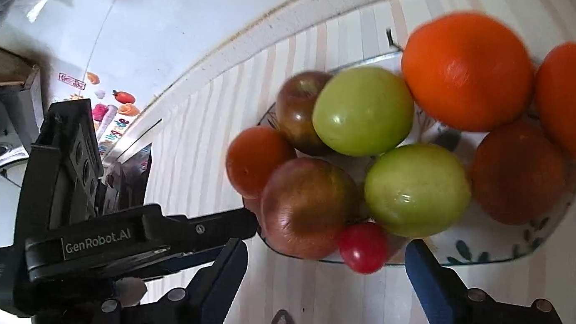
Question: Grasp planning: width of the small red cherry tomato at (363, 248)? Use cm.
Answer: around 2.8 cm

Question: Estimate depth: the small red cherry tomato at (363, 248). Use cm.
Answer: around 13.4 cm

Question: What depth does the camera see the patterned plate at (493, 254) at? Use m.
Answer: around 0.116 m

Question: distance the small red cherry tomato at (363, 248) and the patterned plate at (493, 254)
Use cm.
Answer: around 7.6 cm

